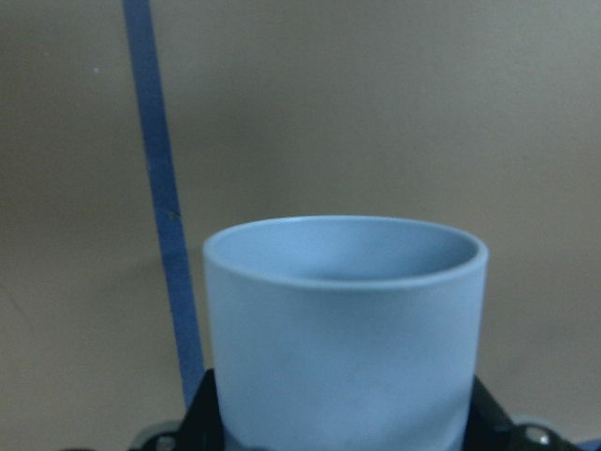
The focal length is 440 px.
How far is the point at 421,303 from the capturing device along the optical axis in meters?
0.131

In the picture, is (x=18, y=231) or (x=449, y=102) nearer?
(x=18, y=231)

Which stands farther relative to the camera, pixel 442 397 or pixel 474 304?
pixel 474 304

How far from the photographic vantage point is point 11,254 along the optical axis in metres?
0.168

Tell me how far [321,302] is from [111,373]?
0.384ft

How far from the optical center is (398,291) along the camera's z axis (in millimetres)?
123

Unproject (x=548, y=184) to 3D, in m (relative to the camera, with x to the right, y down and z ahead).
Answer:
(0.116, -0.019, 0.204)

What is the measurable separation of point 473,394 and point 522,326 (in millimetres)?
99

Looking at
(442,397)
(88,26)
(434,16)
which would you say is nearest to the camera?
(442,397)

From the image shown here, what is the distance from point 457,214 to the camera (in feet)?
0.650

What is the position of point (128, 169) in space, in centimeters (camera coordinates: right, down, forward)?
(-6.7, -2.2, 17.2)

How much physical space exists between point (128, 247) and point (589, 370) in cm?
22.9

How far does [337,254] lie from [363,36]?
9.1 centimetres

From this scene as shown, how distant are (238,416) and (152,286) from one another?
7.8 centimetres

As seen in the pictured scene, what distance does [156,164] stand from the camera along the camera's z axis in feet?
0.569

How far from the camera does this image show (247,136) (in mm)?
178

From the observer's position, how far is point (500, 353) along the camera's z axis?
0.210 metres

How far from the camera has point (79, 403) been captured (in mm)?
179

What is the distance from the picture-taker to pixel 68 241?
0.562 ft

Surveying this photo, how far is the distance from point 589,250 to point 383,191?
0.110 meters

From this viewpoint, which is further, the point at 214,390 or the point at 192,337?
the point at 192,337

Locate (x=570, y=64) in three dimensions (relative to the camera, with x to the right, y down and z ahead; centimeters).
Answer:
(12.3, -7.3, 19.9)

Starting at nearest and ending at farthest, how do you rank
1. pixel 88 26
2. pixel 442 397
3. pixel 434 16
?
pixel 442 397, pixel 88 26, pixel 434 16
